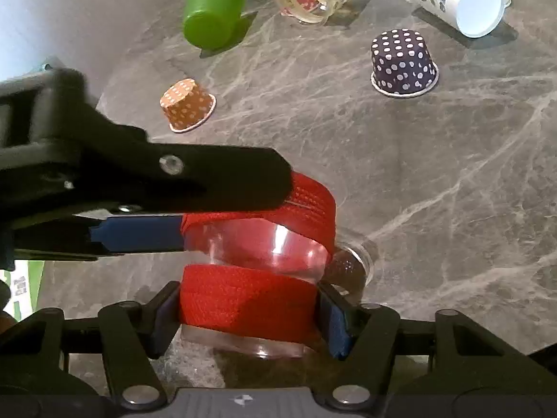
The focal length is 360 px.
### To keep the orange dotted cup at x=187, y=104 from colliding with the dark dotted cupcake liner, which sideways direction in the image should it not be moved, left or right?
Right

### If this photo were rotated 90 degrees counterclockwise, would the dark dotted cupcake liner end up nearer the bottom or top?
Top

